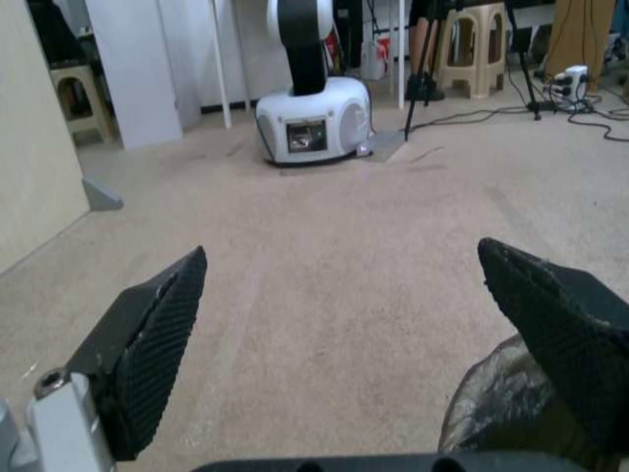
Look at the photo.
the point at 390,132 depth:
1.59m
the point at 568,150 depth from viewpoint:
1.20m
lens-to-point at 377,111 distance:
1.99m
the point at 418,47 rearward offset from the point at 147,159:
0.36m
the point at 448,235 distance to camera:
0.86m
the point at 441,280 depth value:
0.72m
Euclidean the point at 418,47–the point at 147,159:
1.70m
